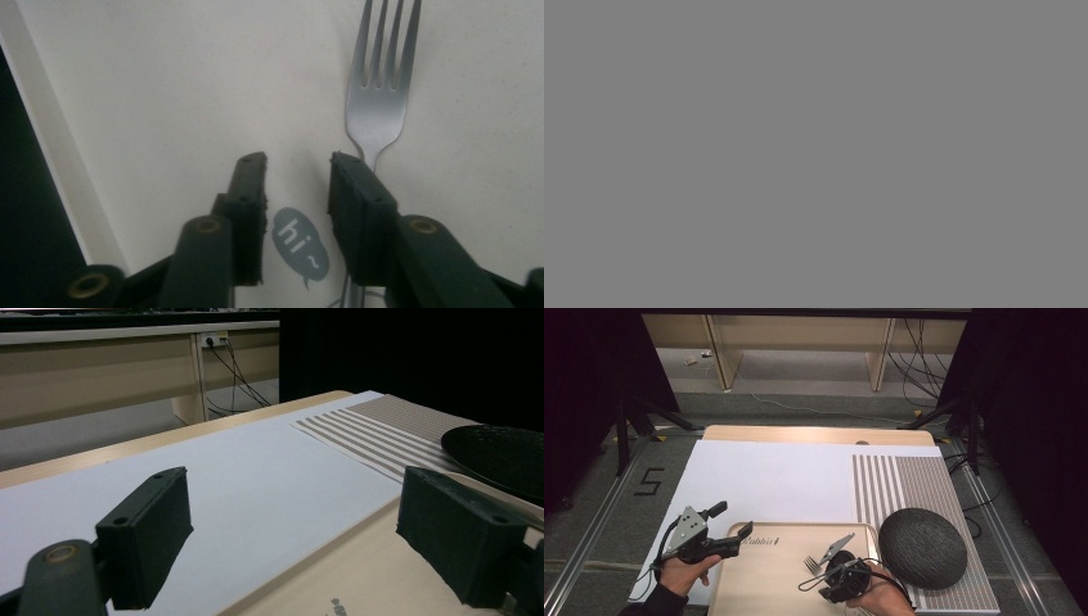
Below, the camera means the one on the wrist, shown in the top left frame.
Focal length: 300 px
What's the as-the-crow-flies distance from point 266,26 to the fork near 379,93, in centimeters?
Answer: Estimated: 6.0 cm.
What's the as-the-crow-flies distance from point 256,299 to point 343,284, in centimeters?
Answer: Estimated: 3.7 cm.
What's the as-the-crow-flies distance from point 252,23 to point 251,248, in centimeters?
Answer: Estimated: 10.8 cm.
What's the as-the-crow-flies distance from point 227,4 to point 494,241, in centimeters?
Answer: Estimated: 15.2 cm.
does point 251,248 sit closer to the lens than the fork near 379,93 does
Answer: yes
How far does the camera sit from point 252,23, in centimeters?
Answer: Approximately 14.3 cm.
